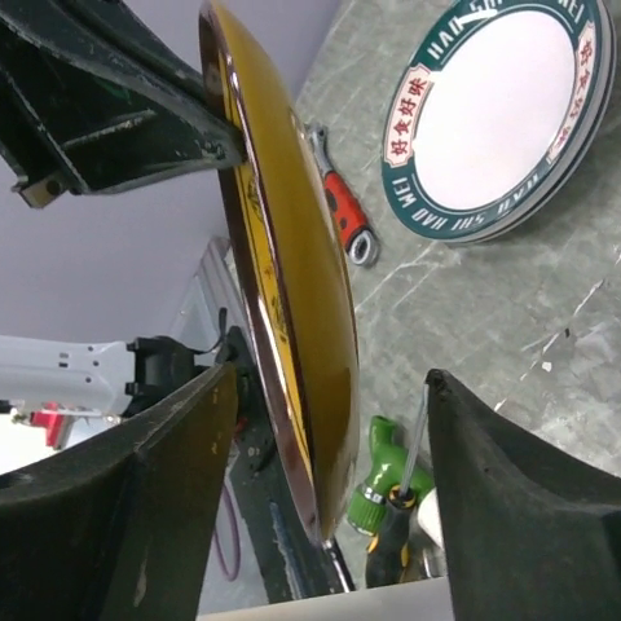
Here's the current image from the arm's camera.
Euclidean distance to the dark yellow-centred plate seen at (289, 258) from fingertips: 0.051 meters
